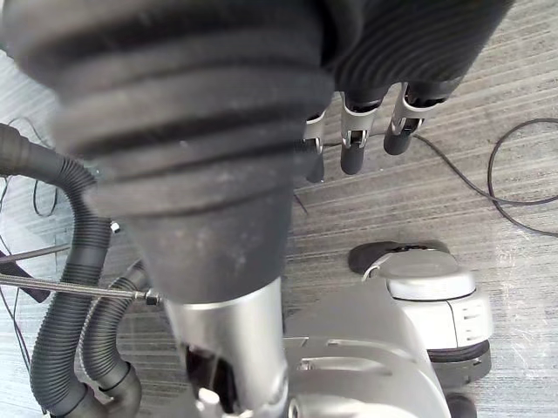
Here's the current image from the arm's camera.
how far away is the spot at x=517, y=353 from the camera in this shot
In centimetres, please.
49.1 cm
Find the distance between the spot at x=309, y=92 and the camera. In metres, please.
0.063 m
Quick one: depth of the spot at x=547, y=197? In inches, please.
19.2 in
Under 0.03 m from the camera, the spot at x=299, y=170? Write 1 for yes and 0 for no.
0
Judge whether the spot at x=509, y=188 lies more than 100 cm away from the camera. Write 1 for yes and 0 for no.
0
